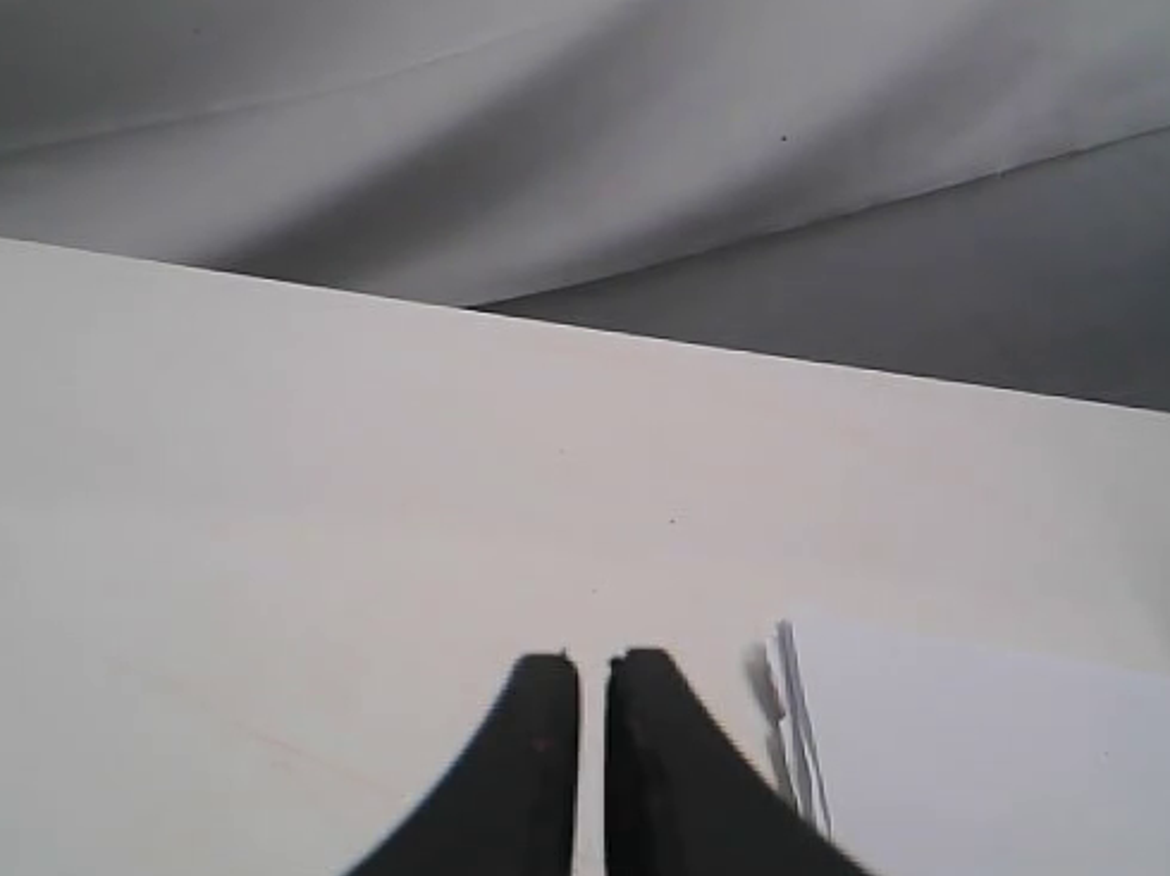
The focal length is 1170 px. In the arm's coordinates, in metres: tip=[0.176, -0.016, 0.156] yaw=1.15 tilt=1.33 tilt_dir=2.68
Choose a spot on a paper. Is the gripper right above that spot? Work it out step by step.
Paper: pixel (1070, 858)
Spot straight below the gripper: below the picture
Offset right in the picture ≈ 0.191 m
Offset up in the picture ≈ 0.165 m
Picture right, in the arm's axes = (cos(yaw), sin(yaw)) = (cos(1.15), sin(1.15)) = (0.408, 0.913)
Picture up, in the arm's axes = (-sin(yaw), cos(yaw)) = (-0.913, 0.408)
Move = offset right · picture right + offset up · picture up = 0.191 · (0.408, 0.913) + 0.165 · (-0.913, 0.408) = (-0.073, 0.242) m
New position = tip + move = (0.176, -0.016) + (-0.073, 0.242) = (0.103, 0.226) m
Distance to move = √((-0.073)² + 0.242²) = 0.253 m
Lined up (within 0.02 m)? 0.253 ≥ 0.02, so no
